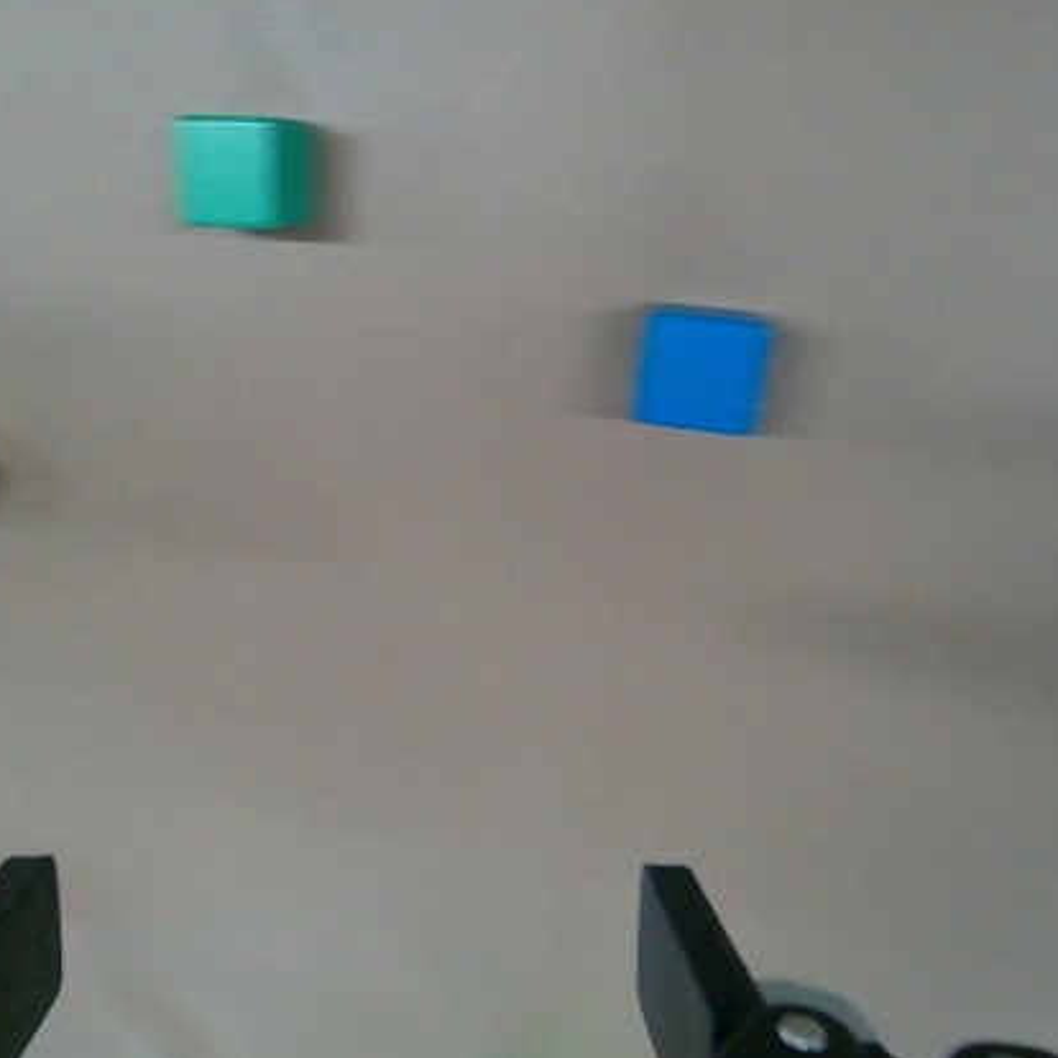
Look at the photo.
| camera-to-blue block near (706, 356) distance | 17 inches |
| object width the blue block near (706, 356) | 2 inches |
